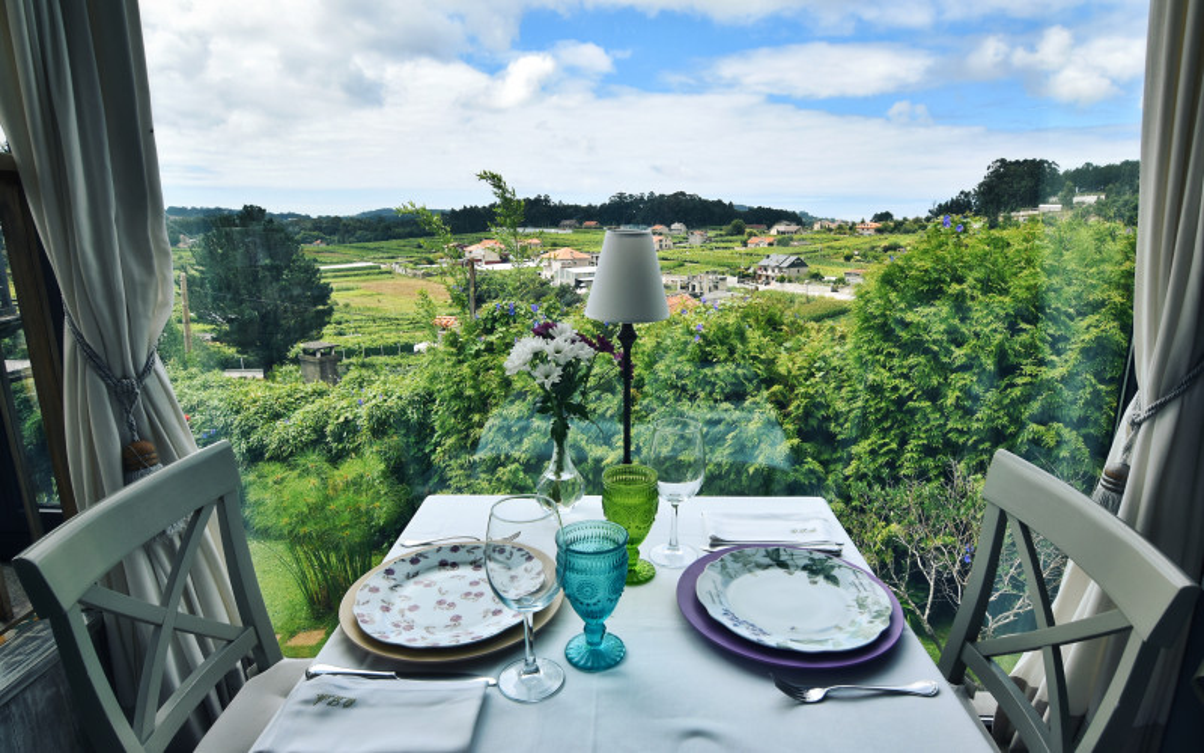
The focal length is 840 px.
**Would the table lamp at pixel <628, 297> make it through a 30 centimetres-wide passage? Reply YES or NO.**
YES

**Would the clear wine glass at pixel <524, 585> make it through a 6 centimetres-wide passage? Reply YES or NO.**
NO

